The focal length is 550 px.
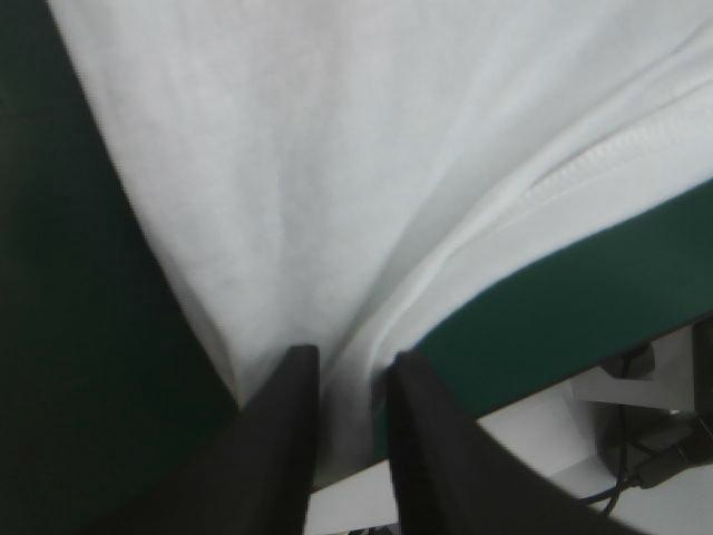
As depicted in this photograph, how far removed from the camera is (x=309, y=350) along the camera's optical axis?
0.113 m

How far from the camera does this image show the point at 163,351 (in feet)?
0.425

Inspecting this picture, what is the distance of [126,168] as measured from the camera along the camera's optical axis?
0.376 ft

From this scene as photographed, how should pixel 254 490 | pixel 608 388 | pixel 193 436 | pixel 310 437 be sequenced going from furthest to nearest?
pixel 608 388 → pixel 193 436 → pixel 310 437 → pixel 254 490

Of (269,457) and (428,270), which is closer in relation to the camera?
(269,457)

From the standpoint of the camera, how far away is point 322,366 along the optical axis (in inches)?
4.90

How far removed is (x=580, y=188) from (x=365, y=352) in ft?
0.244

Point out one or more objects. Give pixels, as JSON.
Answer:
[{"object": "T-shirt", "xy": [333, 167]}]

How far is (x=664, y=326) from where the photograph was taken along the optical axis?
0.167 m

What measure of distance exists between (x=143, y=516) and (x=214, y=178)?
0.074 meters

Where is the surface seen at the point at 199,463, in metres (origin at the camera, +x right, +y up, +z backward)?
(-0.020, -0.030, -0.074)

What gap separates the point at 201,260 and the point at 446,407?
0.201 feet

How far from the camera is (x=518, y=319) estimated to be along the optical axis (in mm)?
154

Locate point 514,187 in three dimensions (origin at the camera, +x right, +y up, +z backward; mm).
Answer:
(41, 13, -140)

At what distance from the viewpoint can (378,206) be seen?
0.130m

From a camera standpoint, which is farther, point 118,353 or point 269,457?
point 118,353

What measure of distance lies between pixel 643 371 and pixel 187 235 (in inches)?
10.63

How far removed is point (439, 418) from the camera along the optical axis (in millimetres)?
86
